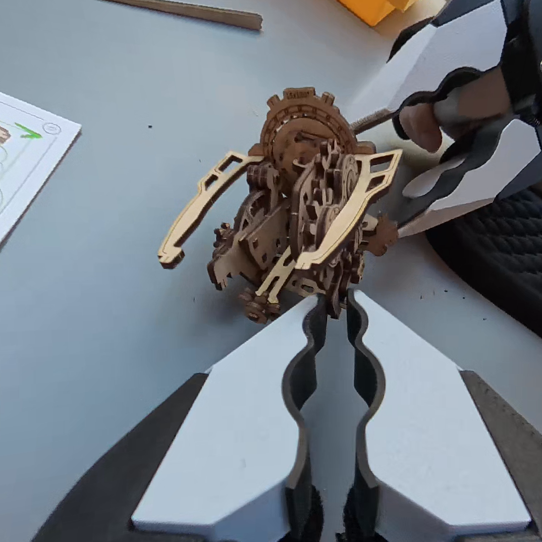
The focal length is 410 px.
<question>How much farther than the spot at pixel 131,491 is the long thin dark wooden stick located at 175,9 from the camera in centimeters?</question>
<answer>22.2cm</answer>
<question>depth of the grey table located at 13,345
[centimeters]</question>
<answer>14.6cm</answer>
<question>how far away is the spot at pixel 44,484 from the camera in this shot
[centimeters]</question>
<answer>12.4cm</answer>
<question>Say the depth of the spot at pixel 54,385. [centimeters]</question>
<answer>14.2cm</answer>
